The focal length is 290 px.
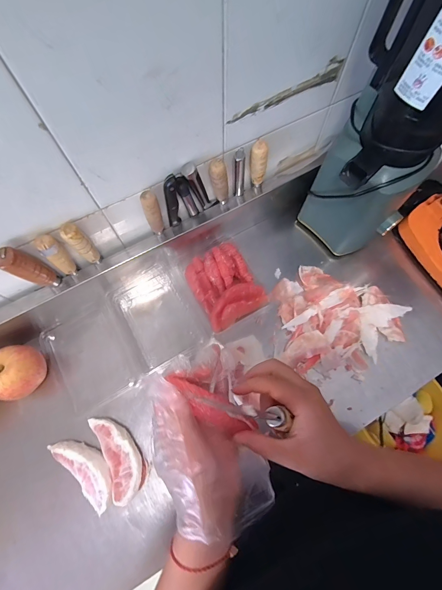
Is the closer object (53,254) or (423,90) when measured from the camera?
(423,90)

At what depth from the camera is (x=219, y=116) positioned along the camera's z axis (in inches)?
14.96

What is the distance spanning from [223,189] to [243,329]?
248 mm

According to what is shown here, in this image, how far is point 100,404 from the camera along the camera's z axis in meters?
0.48

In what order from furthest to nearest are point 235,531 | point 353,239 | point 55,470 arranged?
point 353,239, point 55,470, point 235,531

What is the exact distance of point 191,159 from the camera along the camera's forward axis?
1.340ft

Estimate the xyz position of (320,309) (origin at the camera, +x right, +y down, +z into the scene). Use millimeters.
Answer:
(179, 26, 518)

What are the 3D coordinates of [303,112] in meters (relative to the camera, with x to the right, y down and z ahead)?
(0.131, -0.291, 0.462)

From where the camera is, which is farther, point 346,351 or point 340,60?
point 346,351

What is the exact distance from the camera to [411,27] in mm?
313

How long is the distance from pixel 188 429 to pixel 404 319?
0.47 m

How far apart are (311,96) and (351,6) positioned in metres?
0.10

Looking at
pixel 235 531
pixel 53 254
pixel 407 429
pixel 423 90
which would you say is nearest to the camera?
pixel 235 531

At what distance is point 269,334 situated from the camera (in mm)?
532

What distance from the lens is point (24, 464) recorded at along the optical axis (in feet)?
1.52

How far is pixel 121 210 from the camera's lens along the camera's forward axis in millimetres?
427

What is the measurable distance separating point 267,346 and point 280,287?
0.381ft

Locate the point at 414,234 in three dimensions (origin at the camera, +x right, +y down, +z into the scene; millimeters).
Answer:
(379, -118, 567)

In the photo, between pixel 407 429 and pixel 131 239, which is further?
pixel 407 429

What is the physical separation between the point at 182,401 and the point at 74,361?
0.36m

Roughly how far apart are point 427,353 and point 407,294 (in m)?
0.12

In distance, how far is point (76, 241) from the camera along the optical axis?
1.301 feet

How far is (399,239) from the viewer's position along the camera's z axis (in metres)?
0.60
